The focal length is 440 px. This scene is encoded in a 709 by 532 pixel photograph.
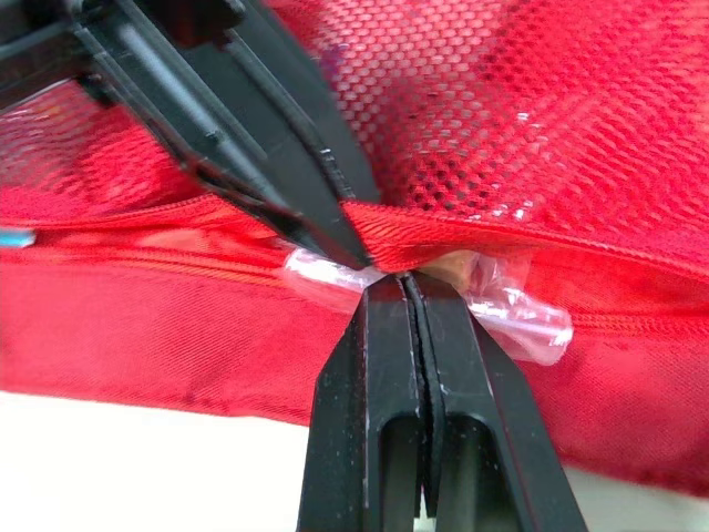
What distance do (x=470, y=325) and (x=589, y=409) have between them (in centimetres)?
6.0

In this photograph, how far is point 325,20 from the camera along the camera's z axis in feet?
0.42

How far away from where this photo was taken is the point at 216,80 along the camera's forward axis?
0.275ft

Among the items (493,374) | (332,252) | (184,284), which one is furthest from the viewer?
(184,284)

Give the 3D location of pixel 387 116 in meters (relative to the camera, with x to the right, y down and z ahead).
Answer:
(0.008, -0.039, 0.113)

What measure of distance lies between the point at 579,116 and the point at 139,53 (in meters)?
0.10

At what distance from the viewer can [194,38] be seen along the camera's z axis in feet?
0.29

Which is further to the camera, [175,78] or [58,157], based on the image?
[58,157]

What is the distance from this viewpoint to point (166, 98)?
83 millimetres

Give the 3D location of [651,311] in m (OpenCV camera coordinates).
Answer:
(0.070, 0.011, 0.100)

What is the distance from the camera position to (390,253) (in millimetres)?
89

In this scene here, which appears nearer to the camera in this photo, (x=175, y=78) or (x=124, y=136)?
(x=175, y=78)

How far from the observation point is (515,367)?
0.214 feet

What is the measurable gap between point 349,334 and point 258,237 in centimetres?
4.9

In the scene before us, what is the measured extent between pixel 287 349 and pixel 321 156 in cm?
5.5

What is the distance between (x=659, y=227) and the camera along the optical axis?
0.09 m

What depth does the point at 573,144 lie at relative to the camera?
103 mm

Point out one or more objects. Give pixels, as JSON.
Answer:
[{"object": "clear wrapper", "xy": [523, 323]}]
